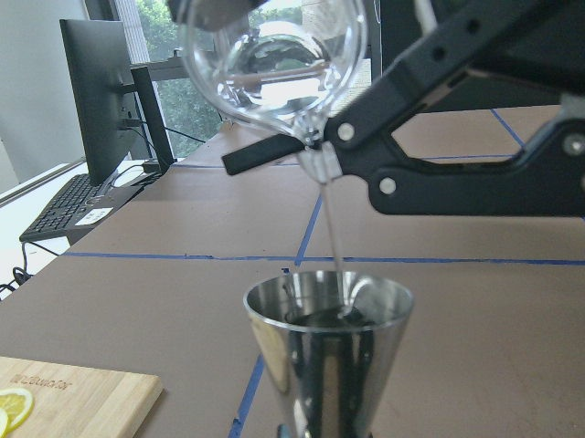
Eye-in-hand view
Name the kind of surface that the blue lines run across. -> A brown tabletop
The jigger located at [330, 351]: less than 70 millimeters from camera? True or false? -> False
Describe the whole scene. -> A black robotic gripper holds a clear glass container and pours liquid from it into a shiny metal cup. The brown table is marked with blue lines, and a wooden board with lemon slices sits at the lower left. A monitor and keyboard stand in the background near a window.
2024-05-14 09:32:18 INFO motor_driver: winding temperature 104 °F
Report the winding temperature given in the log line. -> 104 °F
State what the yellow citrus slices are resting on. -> A wooden board
